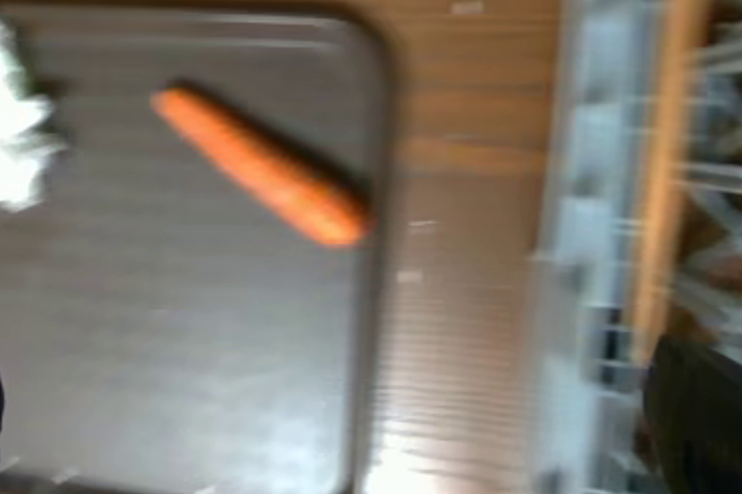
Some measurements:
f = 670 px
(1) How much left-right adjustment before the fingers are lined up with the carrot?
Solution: left: 12 mm
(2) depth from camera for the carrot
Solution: 357 mm
